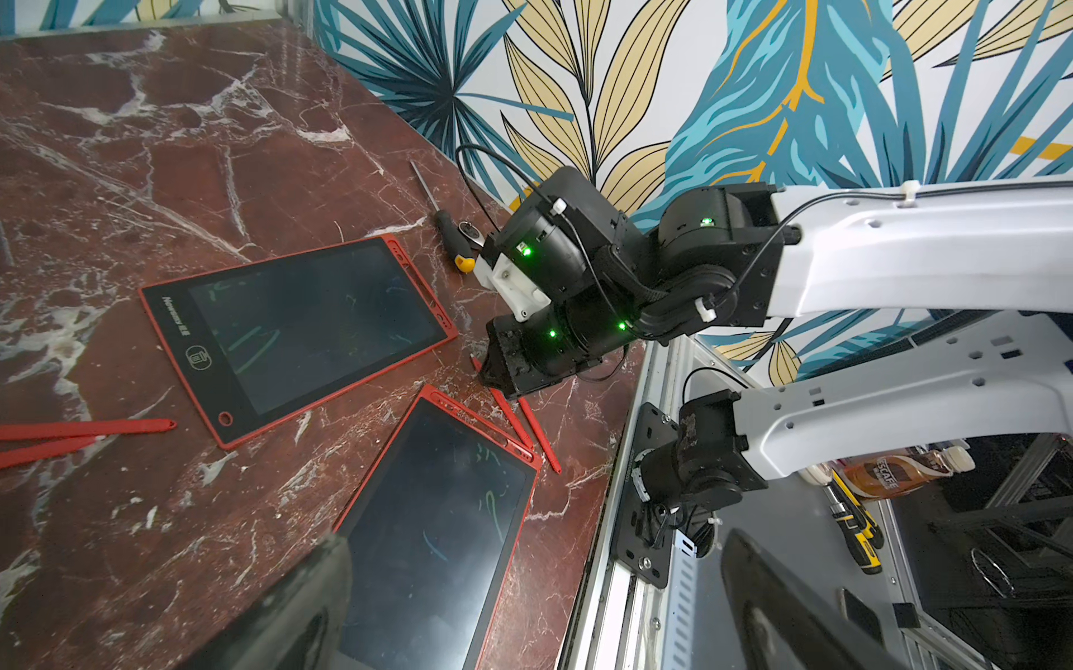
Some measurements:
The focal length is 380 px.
| the tablet at (277, 331) - width | 14.2 centimetres. |
